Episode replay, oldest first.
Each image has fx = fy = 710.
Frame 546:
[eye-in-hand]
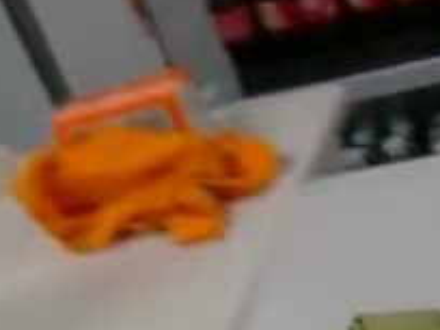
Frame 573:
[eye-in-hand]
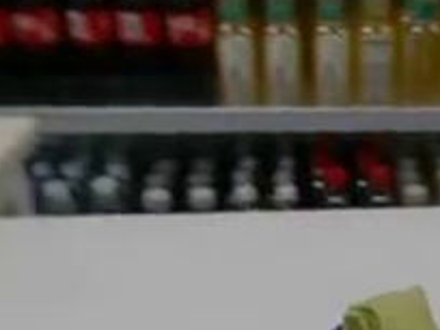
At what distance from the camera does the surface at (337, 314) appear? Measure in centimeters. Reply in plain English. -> It's about 49.3 cm away.
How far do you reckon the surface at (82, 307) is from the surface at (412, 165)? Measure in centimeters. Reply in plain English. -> About 86.9 cm.
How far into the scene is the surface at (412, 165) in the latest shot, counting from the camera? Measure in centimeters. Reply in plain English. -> Estimated at 127.2 cm.
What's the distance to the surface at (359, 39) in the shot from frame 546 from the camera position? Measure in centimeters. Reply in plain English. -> Somewhere near 110.6 cm.
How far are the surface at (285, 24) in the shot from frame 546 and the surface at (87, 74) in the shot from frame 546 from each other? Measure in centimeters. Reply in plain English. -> My estimate is 86.8 cm.
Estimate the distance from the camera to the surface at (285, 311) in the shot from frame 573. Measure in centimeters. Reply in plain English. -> Around 50.2 cm.
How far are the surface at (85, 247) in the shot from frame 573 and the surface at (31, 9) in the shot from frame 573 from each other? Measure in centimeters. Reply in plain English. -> About 59.2 cm.
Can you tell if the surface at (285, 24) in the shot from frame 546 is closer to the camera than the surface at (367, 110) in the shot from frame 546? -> yes
